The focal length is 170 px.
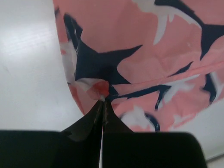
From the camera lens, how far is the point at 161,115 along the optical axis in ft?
1.245

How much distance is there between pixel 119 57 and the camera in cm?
29.3

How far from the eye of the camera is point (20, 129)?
0.336 metres

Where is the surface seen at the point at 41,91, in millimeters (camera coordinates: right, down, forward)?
(-133, 14, 317)

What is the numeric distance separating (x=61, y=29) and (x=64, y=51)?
37 millimetres

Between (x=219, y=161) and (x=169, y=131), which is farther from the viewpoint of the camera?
(x=219, y=161)

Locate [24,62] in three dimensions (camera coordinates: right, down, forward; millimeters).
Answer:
(-152, -38, 291)

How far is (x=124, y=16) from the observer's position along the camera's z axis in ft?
0.908

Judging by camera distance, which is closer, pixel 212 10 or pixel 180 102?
pixel 212 10

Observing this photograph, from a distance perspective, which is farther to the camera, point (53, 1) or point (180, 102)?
point (180, 102)

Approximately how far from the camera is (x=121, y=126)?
0.283ft

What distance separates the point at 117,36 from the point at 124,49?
0.025 m

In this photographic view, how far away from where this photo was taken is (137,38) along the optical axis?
0.291 m

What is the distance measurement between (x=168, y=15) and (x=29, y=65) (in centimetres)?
25.9

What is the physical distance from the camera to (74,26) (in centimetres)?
26.8

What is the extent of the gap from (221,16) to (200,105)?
19.9 centimetres

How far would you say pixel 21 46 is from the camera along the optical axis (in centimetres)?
28.0
